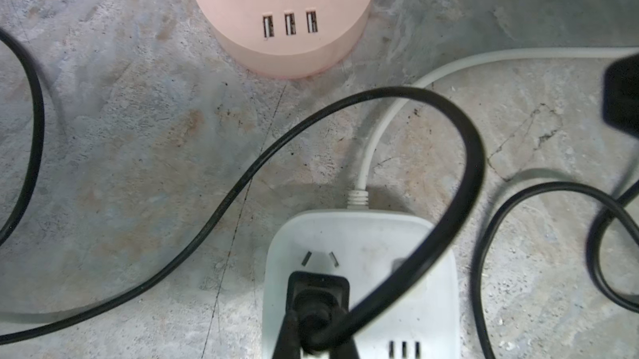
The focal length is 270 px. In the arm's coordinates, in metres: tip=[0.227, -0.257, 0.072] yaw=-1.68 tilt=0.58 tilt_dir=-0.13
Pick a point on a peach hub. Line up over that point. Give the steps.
Peach hub: at (282, 17)
Where the gripper would land: (314, 320)
Offset right in the picture ≈ -0.016 m
Offset up in the picture ≈ 0.132 m
Picture right, in the arm's axes = (cos(yaw), sin(yaw)) = (cos(-1.68), sin(-1.68)) = (-0.109, -0.994)
Picture up, in the arm's axes = (-sin(yaw), cos(yaw)) = (0.994, -0.109)
Move = offset right × picture right + offset up × picture up = -0.016 × (-0.109, -0.994) + 0.132 × (0.994, -0.109) = (0.133, 0.002) m
Goal = tip + move = (0.227, -0.257) + (0.133, 0.002) = (0.360, -0.255) m
Length of the move = √(0.133² + 0.002²) = 0.133 m
Already lined up (within 0.02 m)? 0.133 ≥ 0.02, so no
